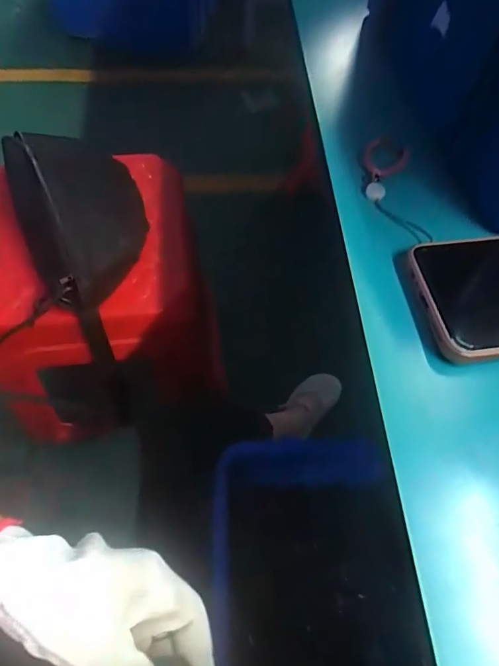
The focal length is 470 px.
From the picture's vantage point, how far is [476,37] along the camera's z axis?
346mm

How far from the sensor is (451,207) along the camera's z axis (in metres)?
0.356

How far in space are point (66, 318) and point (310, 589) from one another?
1.685 ft

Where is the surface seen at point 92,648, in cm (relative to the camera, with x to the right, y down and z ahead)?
(-8.3, 16.8, 25.0)

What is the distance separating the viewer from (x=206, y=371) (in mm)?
789

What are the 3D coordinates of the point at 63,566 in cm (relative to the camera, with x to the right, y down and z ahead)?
(-10.3, 12.9, 26.1)

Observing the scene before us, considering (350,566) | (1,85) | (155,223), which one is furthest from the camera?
(1,85)

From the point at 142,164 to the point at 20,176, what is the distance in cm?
18.8

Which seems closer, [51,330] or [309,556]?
[51,330]

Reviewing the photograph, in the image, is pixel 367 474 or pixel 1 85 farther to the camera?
pixel 1 85

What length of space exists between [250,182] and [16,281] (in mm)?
1020

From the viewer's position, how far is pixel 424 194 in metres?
0.348

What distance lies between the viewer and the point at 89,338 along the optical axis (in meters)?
0.576

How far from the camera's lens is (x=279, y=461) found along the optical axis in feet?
2.166

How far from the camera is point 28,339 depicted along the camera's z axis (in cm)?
56.0

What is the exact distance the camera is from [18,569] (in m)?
0.254

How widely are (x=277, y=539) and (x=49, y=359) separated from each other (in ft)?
1.416

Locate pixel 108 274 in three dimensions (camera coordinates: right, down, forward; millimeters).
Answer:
(-165, -69, 553)

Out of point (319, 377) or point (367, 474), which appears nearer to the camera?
point (367, 474)

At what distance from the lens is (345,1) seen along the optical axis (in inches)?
32.01

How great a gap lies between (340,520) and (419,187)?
1.814ft

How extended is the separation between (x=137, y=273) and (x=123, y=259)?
2.7 cm

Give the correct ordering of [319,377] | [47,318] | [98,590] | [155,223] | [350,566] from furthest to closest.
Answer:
[319,377] → [350,566] → [155,223] → [47,318] → [98,590]
